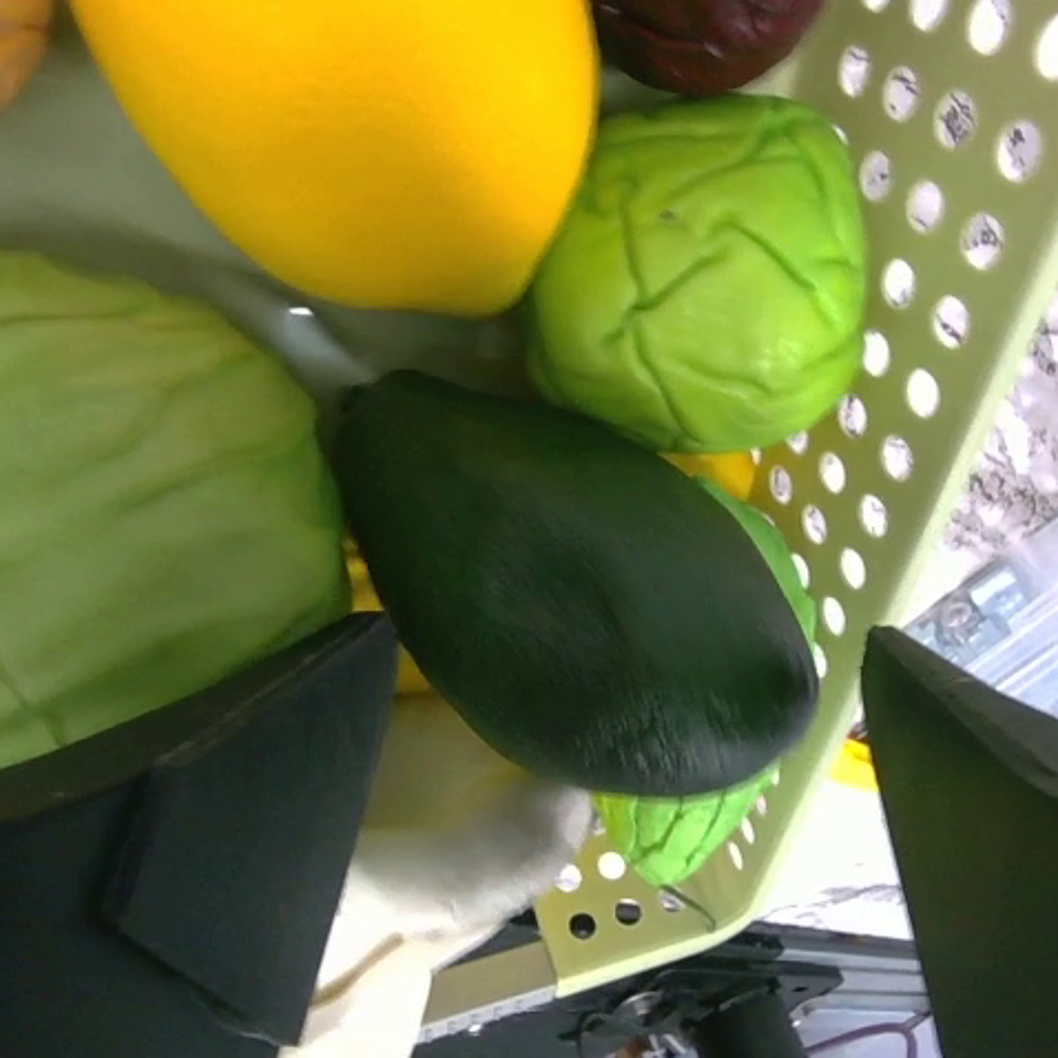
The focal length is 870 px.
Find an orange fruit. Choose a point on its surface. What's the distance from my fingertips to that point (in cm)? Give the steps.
Where the fingertips would meet: at (619, 646), depth ≈ 14.9 cm
Orange fruit: at (381, 144), depth ≈ 11.0 cm
Ahead = object depth - fingertip depth = 11.0 - 14.9 = -3.9 cm
Right of the fingertips ≈ -2.9 cm
Down from the fingertips ≈ -6.9 cm
Straight-line distance = √(ahead² + right² + down²) = √((-3.9)² + (-2.9)² + (-6.9)²) = 8.4 cm
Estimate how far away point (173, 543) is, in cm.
11.0
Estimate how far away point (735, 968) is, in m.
0.514
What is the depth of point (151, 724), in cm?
9.4
